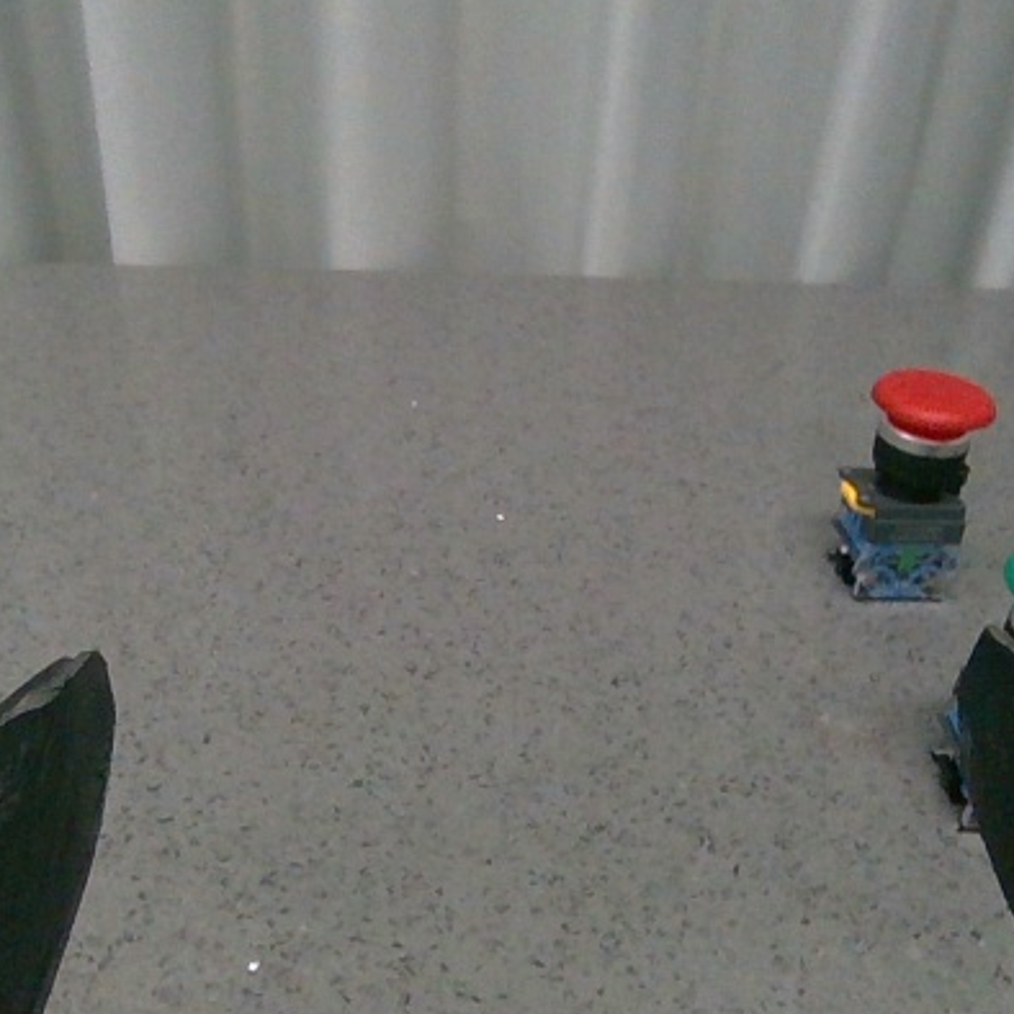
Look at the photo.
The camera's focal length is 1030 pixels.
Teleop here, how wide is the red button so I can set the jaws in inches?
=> around 1.4 in
